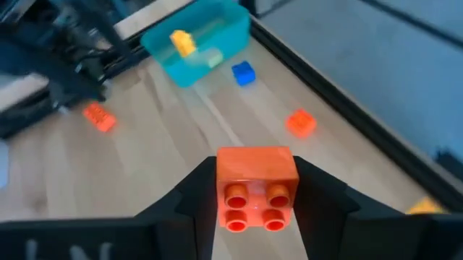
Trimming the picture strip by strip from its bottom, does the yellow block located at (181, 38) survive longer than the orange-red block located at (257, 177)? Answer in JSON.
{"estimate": "yes"}
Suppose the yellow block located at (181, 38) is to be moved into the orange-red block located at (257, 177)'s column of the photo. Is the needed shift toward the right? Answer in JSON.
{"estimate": "yes"}
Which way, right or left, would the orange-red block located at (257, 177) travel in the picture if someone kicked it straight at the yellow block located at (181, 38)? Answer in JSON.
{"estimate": "left"}
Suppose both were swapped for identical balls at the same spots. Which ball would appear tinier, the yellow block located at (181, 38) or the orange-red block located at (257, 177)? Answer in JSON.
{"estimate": "the yellow block"}
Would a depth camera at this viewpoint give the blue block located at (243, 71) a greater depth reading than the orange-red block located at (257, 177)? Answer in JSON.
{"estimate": "yes"}
